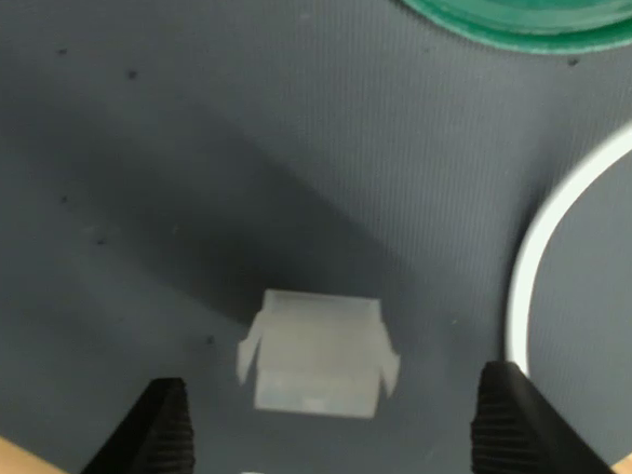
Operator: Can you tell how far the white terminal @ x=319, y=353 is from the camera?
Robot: 12.4 cm.
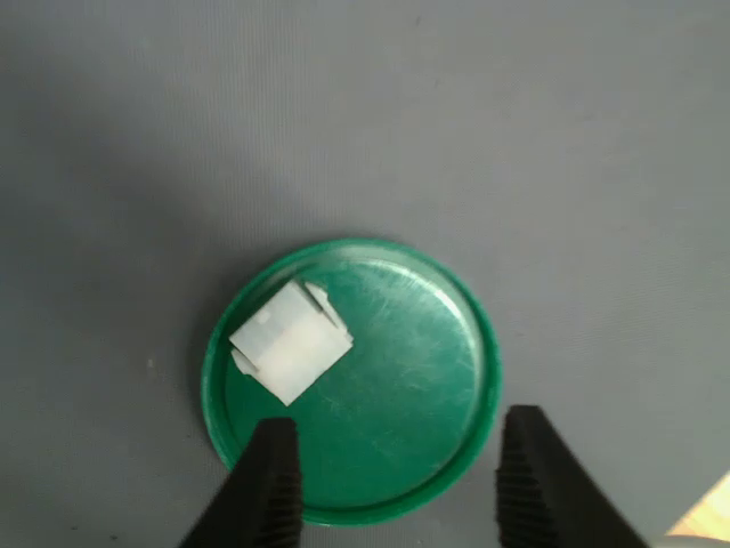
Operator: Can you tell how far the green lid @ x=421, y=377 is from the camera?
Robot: 20.4 cm.
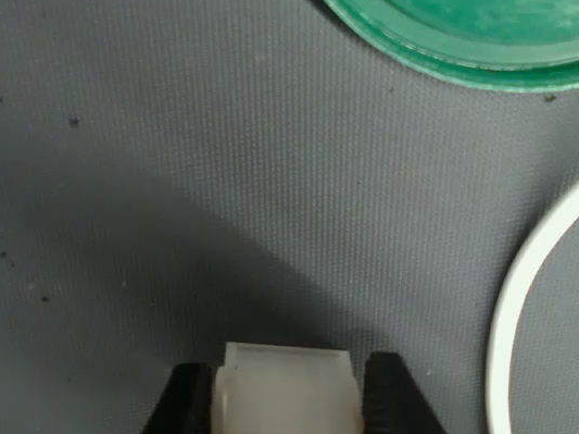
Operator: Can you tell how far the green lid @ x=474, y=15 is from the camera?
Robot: 10.3 cm.
